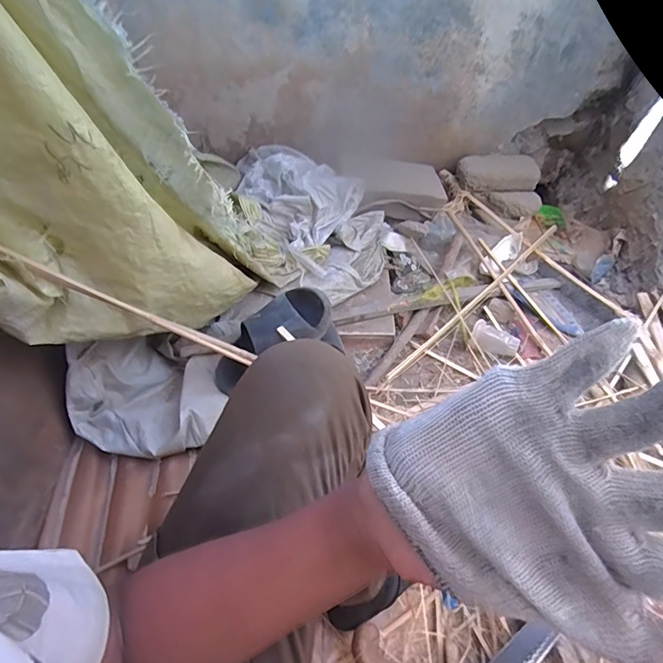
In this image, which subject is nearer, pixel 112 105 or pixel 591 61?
pixel 112 105

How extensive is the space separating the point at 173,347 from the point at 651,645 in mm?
824

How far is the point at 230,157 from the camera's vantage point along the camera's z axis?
1215 millimetres

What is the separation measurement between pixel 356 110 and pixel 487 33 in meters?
0.34

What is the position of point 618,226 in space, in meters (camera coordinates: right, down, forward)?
(0.724, -0.266, 1.084)

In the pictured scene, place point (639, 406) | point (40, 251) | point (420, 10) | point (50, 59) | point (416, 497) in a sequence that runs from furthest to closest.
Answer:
point (420, 10), point (40, 251), point (50, 59), point (416, 497), point (639, 406)

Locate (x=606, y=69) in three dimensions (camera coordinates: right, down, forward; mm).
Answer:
(647, -618, 1012)

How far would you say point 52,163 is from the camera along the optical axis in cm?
44.8

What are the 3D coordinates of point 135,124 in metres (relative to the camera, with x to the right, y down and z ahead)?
(-0.227, -0.241, 0.499)

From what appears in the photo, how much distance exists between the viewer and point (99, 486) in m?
0.78

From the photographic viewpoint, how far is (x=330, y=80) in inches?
41.68

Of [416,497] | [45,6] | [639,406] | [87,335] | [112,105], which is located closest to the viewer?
[639,406]

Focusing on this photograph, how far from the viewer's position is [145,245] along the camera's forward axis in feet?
1.84

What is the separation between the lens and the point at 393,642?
0.63m

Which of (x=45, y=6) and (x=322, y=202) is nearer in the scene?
(x=45, y=6)

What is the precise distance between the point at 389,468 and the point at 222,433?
0.21 meters

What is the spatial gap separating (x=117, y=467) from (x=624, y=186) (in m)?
1.26

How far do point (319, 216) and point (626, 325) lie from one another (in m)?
0.87

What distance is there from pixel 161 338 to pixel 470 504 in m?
0.79

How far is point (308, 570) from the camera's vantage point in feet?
0.88

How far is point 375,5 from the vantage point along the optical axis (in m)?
0.94

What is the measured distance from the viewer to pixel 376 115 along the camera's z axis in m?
1.13
